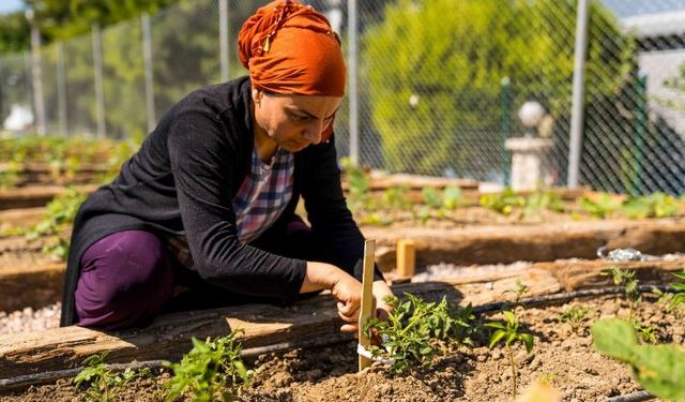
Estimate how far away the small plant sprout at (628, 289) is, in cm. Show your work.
Opposite edges: (606, 269), (633, 318)
Real size ≈ 17.8 cm
Size in pixels = √((633 − 606)² + (318 − 269)²) = 56 px
Focal length ≈ 740 px
Distance = focal length × real size ÷ size in pixels = 740 × 17.8 ÷ 56 = 235.2 cm
